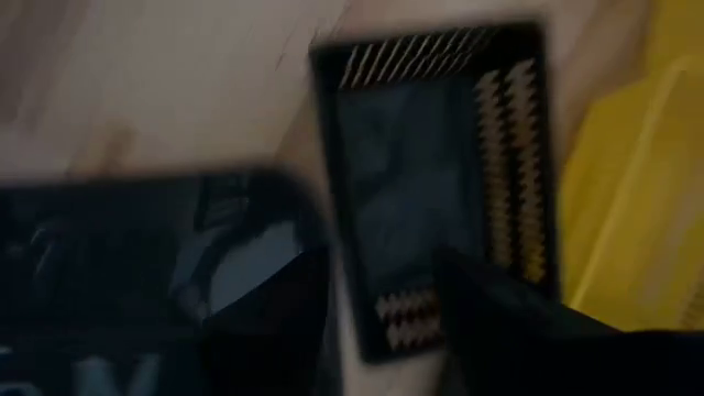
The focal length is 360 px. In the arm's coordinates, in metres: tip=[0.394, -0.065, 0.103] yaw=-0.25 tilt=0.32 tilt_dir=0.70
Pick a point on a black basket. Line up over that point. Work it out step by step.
Black basket: at (433, 97)
Going straight down, the gripper lands at: (339, 218)
Offset right in the picture ≈ 0.056 m
Offset up in the picture ≈ 0.072 m
Picture right, in the arm's axes = (cos(yaw), sin(yaw)) = (cos(-0.25), sin(-0.25)) = (0.969, -0.247)
Picture up, in the arm's axes = (-sin(yaw), cos(yaw)) = (0.247, 0.969)
Move = offset right × picture right + offset up × picture up = 0.056 × (0.969, -0.247) + 0.072 × (0.247, 0.969) = (0.072, 0.056) m
Goal = tip + move = (0.394, -0.065) + (0.072, 0.056) = (0.466, -0.009) m
Length of the move = √(0.072² + 0.056²) = 0.091 m
Lined up already (within 0.02 m)? 0.091 ≥ 0.02, so no
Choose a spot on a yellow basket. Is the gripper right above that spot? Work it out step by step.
Yellow basket: at (624, 245)
Going straight down, the gripper lands at: (339, 218)
Offset right in the picture ≈ 0.211 m
Offset up in the picture ≈ -0.027 m
Picture right, in the arm's axes = (cos(yaw), sin(yaw)) = (cos(-0.25), sin(-0.25)) = (0.969, -0.247)
Picture up, in the arm's axes = (-sin(yaw), cos(yaw)) = (0.247, 0.969)
Move = offset right × picture right + offset up × picture up = 0.211 × (0.969, -0.247) + (-0.027) × (0.247, 0.969) = (0.198, -0.078) m
Goal = tip + move = (0.394, -0.065) + (0.198, -0.078) = (0.592, -0.143) m
Length of the move = √(0.198² + (-0.078)²) = 0.213 m
Lined up (within 0.02 m)? 0.213 ≥ 0.02, so no
